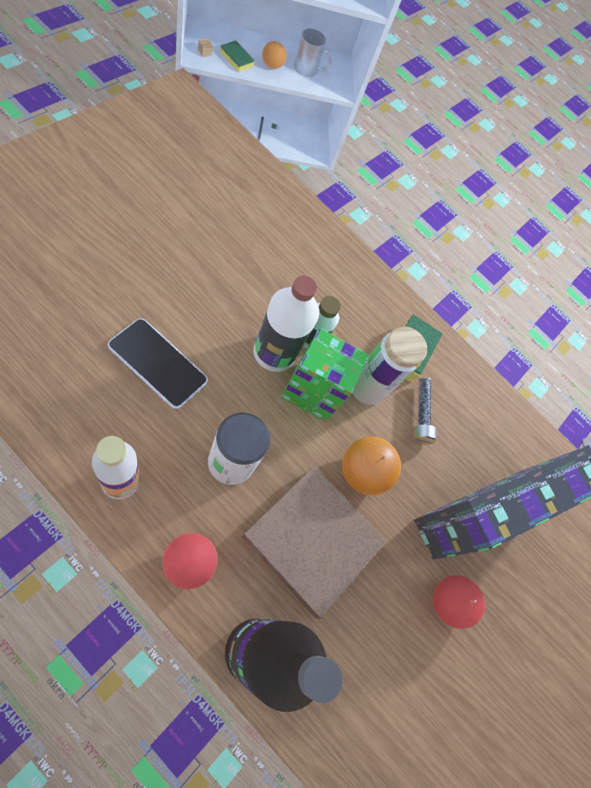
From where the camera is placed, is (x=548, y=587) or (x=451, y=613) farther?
(x=548, y=587)

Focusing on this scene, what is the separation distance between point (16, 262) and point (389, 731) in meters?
0.827

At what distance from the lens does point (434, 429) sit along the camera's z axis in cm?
80.2

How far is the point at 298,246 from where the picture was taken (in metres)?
0.915

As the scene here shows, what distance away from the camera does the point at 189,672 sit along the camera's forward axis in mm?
1253

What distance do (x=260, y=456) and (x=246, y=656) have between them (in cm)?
21.8

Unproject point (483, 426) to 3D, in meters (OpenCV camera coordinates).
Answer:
(0.311, 0.054, 0.868)

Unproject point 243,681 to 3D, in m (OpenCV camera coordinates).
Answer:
(-0.053, 0.291, 0.531)

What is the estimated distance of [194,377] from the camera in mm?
770

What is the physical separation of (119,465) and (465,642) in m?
0.528

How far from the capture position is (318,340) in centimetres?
71.2

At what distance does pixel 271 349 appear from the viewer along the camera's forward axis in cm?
75.6

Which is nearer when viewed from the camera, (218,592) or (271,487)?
(218,592)

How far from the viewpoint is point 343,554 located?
70.6 centimetres

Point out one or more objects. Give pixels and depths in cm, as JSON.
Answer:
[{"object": "box", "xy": [508, 506], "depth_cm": 65.1}, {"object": "bottle", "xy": [282, 664], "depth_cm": 45.0}]

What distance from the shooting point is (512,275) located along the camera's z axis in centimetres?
199.7

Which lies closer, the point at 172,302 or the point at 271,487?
the point at 271,487

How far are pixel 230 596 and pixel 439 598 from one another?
0.911 feet
